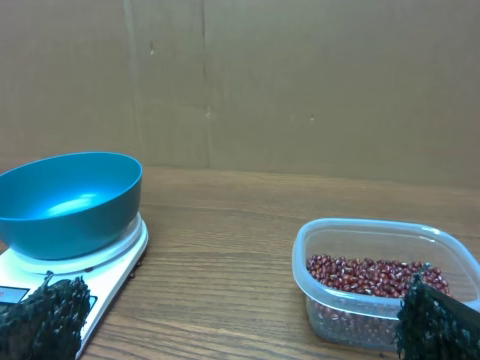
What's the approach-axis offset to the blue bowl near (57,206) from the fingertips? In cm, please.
Looks like 29.2cm.

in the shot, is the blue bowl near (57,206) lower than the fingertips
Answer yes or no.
No.

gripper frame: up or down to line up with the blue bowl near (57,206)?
It's down in the gripper's frame.

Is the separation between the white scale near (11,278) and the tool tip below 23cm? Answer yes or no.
No.

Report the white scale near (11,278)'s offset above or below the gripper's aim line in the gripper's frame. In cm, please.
It's 16.2cm down in the gripper's frame.

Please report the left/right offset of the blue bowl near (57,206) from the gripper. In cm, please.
24.8cm left or so.

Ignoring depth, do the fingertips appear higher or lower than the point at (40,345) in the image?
The fingertips are higher in the image.

